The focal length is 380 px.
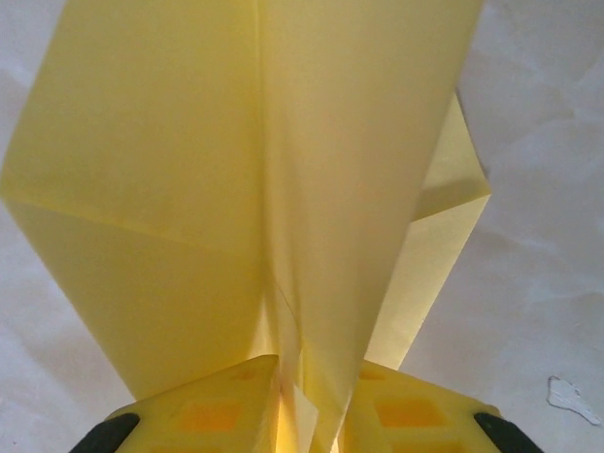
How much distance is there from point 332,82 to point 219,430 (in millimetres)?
71

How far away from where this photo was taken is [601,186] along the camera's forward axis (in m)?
0.082

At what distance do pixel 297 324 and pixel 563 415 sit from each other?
71 mm

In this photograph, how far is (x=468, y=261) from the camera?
0.292ft

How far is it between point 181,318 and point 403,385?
0.194 feet

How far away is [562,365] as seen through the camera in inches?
3.57

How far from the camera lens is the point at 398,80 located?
0.272ft

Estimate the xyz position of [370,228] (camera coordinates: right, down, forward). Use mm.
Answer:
(15, 0, 87)

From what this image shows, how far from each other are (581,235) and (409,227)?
39 mm

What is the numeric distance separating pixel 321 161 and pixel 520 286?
55mm

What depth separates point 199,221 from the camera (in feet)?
0.316

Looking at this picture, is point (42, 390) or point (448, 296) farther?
point (42, 390)

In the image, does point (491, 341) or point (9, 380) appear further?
point (9, 380)

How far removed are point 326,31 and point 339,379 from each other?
7.4 cm

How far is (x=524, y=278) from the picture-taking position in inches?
3.47

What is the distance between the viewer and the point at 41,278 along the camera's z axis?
105 mm

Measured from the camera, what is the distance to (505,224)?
0.086 m

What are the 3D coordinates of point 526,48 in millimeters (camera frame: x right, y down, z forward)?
(47, -37, 79)

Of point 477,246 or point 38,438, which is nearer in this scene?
point 477,246

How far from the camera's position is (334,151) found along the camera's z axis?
0.085 meters

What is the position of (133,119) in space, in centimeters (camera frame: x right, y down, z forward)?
(-4.1, -2.6, 9.3)
